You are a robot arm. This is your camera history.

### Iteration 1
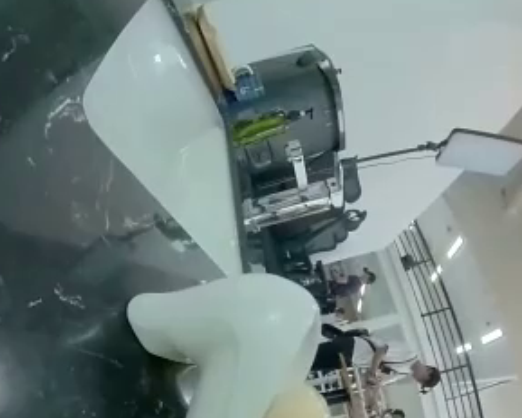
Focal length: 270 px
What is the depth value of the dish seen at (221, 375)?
9.5 cm or so.

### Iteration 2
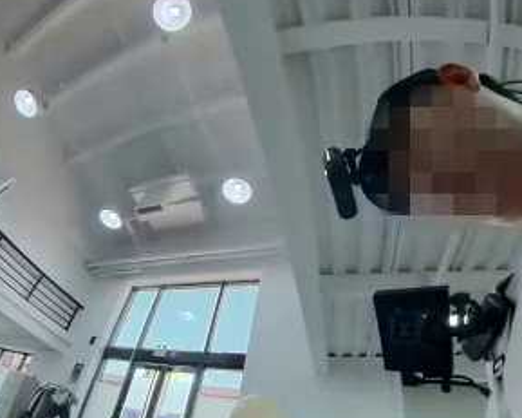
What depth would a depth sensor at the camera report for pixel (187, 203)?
I'd estimate 519.9 cm.
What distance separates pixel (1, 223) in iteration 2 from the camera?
About 387.7 cm.
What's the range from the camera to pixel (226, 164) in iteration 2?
Looks like 492.4 cm.
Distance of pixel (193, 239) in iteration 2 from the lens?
Estimated at 566.1 cm.
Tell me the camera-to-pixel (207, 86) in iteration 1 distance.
The depth is 57.7 cm.
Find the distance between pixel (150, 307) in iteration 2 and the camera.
522.0 cm from the camera.
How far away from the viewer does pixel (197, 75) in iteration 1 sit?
It's 54.3 cm away.
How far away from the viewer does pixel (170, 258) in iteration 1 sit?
It's roughly 16.6 cm from the lens.
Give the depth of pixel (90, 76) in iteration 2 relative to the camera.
Depth: 430.5 cm.
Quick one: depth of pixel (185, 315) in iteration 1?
Maybe 11.0 cm.
